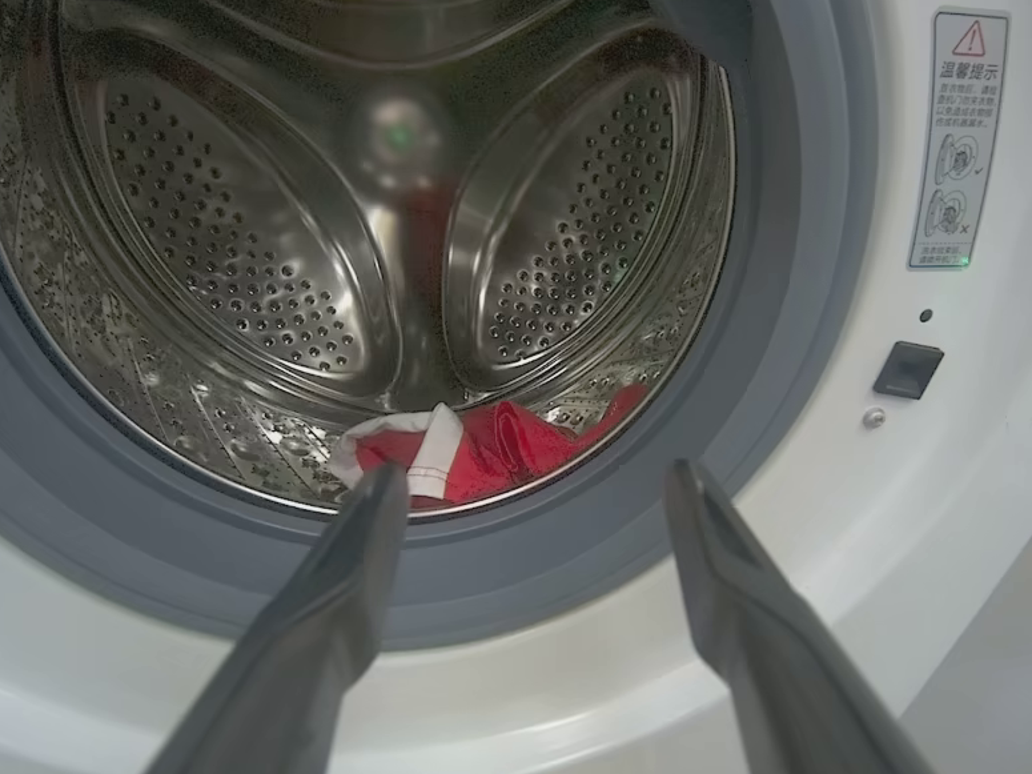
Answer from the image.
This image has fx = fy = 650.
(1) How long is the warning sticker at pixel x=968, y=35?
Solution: 8.0 centimetres.
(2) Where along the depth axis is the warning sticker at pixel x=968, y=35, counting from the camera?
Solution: 19.1 centimetres.
